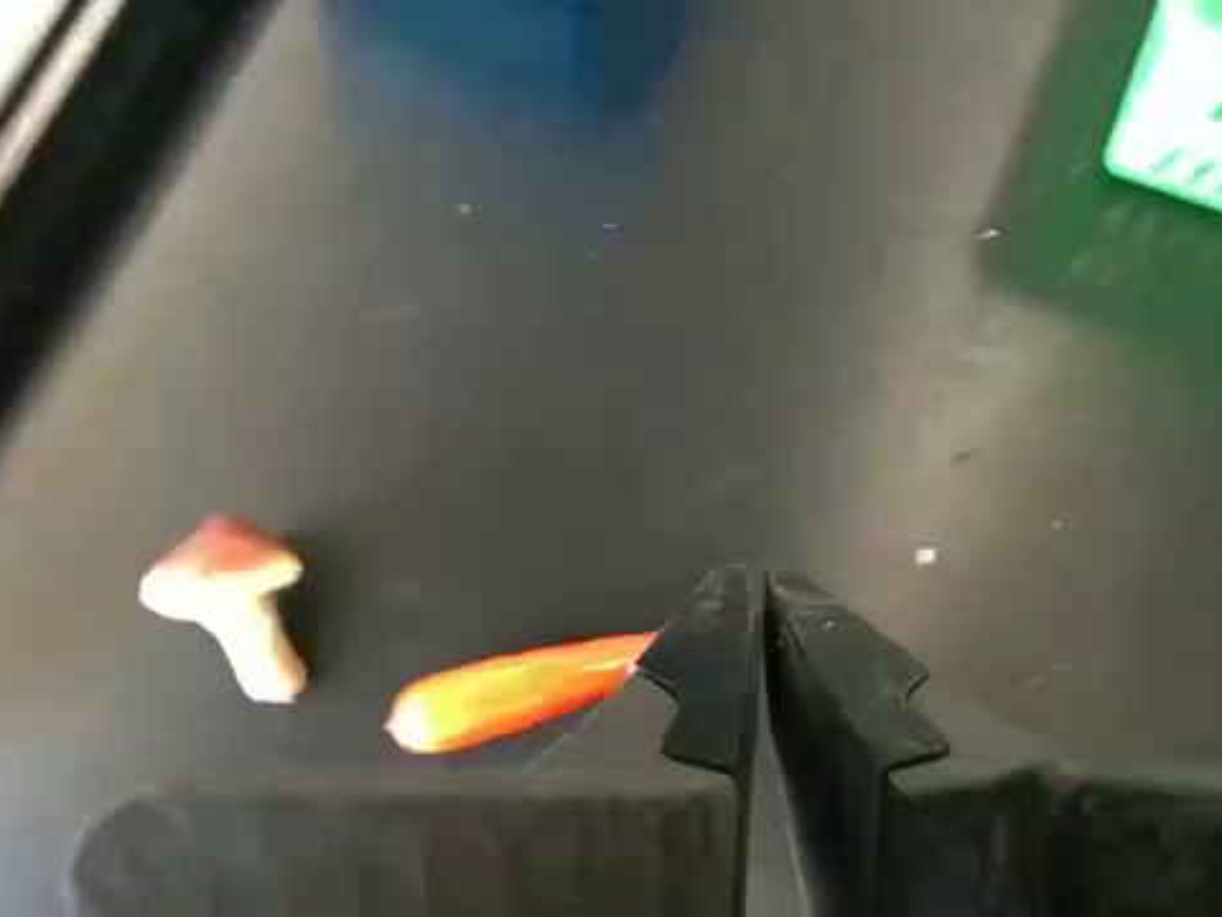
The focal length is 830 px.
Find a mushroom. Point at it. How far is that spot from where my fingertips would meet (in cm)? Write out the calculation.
Where the fingertips would meet: at (767, 610), depth ≈ 11.0 cm
Mushroom: at (212, 584), depth ≈ 15.4 cm
Ahead = object depth - fingertip depth = 15.4 - 11.0 = 4.4 cm
Right of the fingertips ≈ -10.0 cm
Down from the fingertips ≈ 0.3 cm
Straight-line distance = √(ahead² + right² + down²) = √(4.4² + (-10.0)² + 0.3²) = 10.9 cm
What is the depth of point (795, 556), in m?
0.17
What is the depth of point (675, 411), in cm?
17.6
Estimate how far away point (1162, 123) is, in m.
0.16
